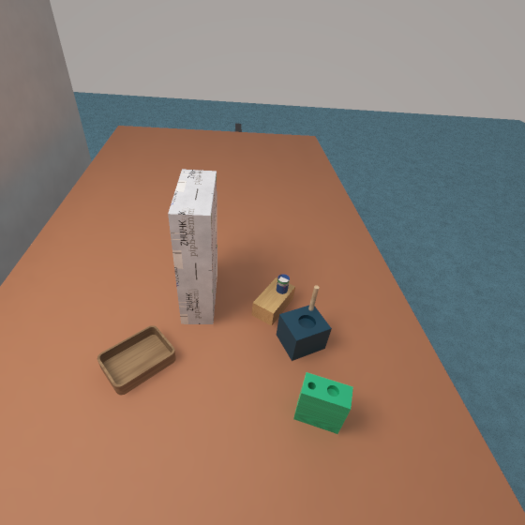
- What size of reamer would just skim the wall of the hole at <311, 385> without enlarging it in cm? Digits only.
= 1.1
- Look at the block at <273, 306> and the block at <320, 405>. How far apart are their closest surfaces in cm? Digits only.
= 14.1
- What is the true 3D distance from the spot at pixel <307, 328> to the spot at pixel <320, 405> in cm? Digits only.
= 13.5
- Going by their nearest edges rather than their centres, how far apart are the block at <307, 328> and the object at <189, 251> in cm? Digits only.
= 11.3
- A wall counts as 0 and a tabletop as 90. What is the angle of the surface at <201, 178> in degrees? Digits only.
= 90
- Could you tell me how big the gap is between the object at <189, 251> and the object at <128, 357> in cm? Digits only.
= 4.2
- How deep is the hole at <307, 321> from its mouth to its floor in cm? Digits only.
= 0.9
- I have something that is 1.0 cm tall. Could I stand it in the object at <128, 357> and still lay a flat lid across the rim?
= yes
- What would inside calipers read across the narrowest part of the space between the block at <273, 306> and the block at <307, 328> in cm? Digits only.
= 2.0
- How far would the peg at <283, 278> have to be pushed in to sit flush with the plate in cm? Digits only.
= 3.1
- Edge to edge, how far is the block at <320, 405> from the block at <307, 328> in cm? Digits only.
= 6.5
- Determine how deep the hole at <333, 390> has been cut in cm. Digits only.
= 0.9
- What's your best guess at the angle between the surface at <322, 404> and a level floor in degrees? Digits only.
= 89
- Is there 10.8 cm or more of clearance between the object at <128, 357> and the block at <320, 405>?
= yes
